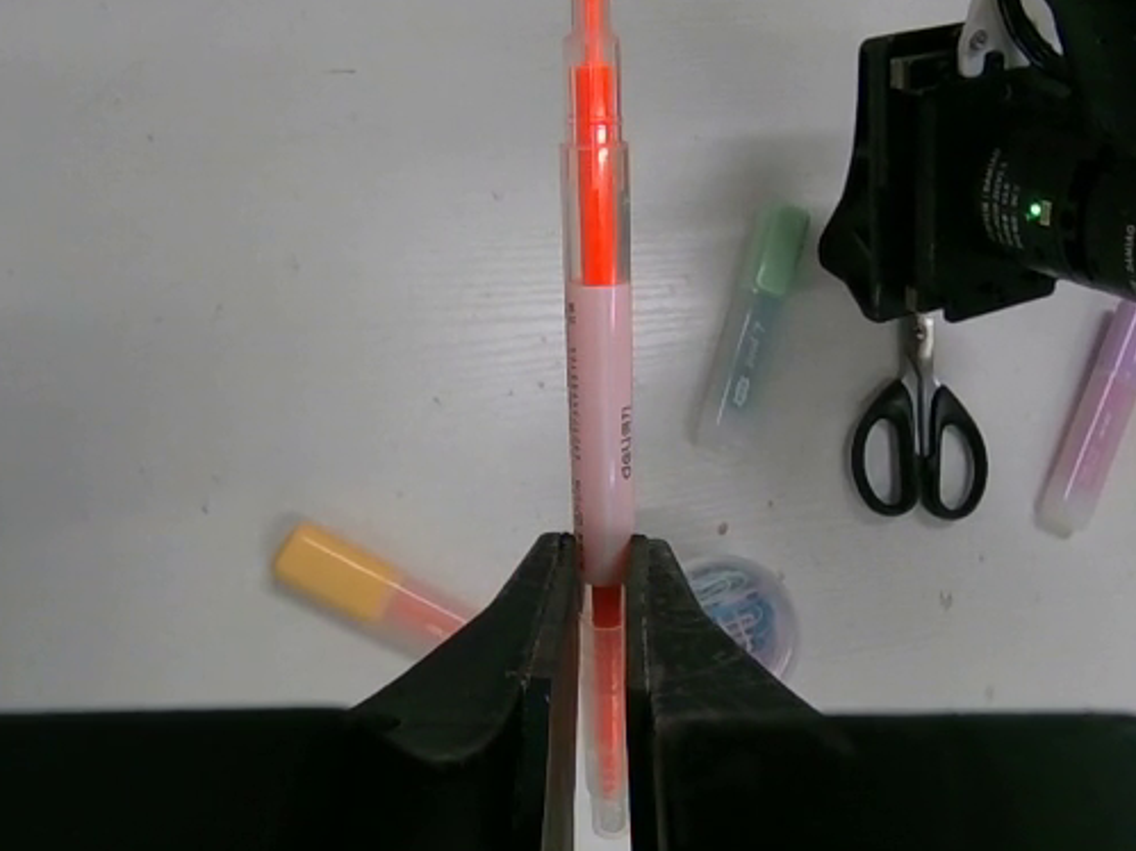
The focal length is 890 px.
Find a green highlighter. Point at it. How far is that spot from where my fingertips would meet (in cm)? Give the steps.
Where the fingertips would meet: at (611, 553), depth ≈ 14.9 cm
Green highlighter: at (727, 419), depth ≈ 38.6 cm
Forward = object depth - fingertip depth = 38.6 - 14.9 = 23.7 cm
Right of the fingertips ≈ 4.1 cm
Down from the fingertips ≈ -3.2 cm
Total distance = sqrt(forward^2 + right^2 + down^2) = sqrt(23.7^2 + 4.1^2 + (-3.2)^2) = 24.3 cm
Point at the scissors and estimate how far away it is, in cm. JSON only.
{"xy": [916, 403], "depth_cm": 40.4}
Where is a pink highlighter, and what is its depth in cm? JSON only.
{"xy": [1128, 346], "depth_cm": 42.0}
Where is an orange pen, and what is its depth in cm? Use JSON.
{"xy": [597, 158], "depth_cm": 12.3}
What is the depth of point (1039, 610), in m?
0.41
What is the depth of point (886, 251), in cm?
32.3
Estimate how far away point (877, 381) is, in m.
0.41
